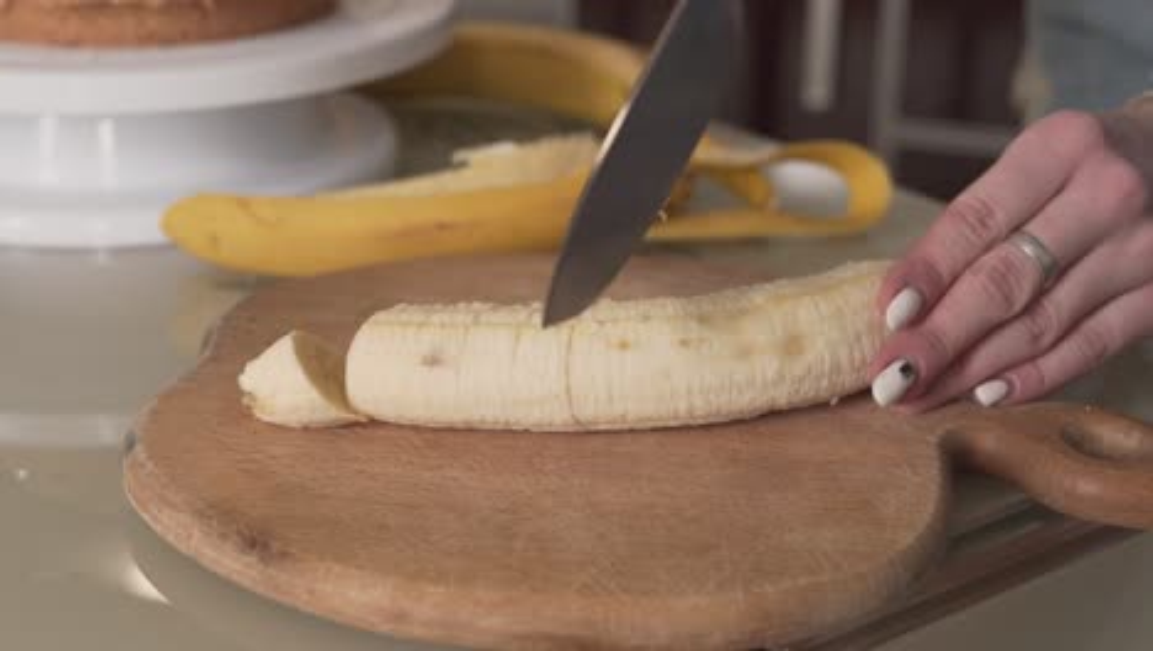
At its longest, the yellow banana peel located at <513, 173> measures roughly 217 millimeters.
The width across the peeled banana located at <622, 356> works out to 32 millimeters.
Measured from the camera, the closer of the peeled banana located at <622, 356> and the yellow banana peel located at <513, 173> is the peeled banana.
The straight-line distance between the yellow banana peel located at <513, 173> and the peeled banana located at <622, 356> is 164 millimeters.
